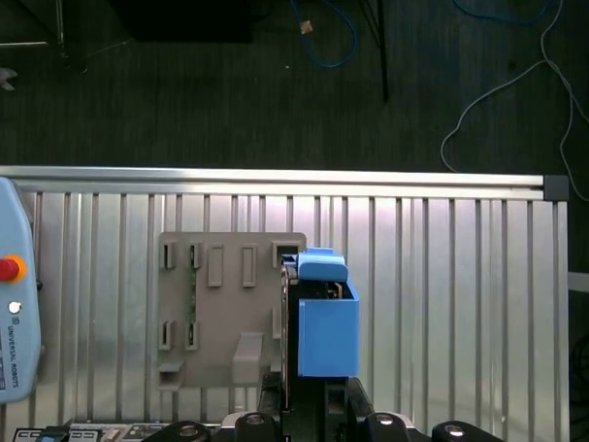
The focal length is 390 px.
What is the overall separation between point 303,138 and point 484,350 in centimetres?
99.8

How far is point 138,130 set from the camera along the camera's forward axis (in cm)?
136.4

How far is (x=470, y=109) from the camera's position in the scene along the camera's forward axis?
1.438 metres

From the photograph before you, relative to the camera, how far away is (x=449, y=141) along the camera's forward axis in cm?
142.7

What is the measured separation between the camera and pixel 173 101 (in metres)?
1.377

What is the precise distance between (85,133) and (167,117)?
294mm

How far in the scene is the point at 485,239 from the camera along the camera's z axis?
1.865 feet

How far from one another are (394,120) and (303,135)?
13.42 inches

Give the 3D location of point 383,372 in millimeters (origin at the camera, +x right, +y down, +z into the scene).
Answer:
(129, 219, 549)

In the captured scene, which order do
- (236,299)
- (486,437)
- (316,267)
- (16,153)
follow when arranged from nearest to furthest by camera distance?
1. (486,437)
2. (316,267)
3. (236,299)
4. (16,153)

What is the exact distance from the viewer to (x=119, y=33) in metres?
1.383

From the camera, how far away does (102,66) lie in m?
1.371

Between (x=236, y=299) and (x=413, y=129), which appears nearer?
(x=236, y=299)

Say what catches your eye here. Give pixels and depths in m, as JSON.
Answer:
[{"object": "grey fixture plate", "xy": [216, 323], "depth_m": 0.532}, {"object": "disk", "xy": [327, 326], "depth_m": 0.121}]

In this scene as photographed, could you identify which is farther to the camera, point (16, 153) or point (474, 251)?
point (16, 153)

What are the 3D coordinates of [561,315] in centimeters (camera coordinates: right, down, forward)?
(39.9, 14.1, 56.9)

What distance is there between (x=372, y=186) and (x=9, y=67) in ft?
4.795

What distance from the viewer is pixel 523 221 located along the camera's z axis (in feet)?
1.880
